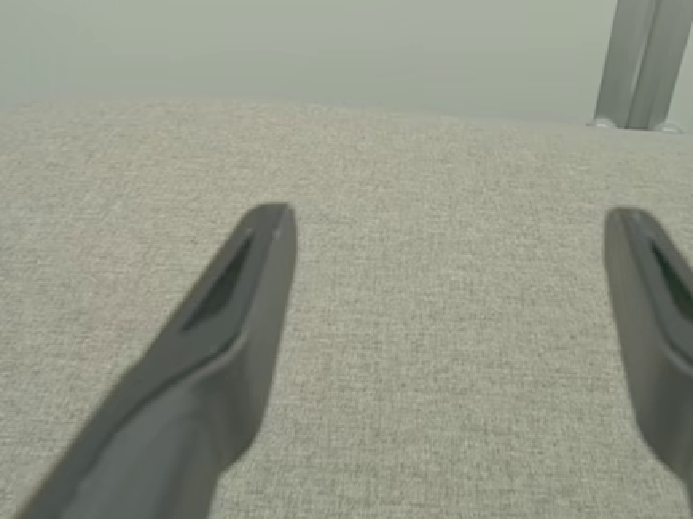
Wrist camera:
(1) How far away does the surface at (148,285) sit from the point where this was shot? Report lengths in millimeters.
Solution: 317 mm.
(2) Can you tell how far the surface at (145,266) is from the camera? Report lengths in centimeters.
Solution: 32.7 cm.
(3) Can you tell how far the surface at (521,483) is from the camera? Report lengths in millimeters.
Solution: 240 mm.
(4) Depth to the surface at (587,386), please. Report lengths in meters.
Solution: 0.270 m.
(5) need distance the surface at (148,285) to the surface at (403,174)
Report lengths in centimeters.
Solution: 14.0 cm.
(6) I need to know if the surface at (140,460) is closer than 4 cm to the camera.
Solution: Nope.
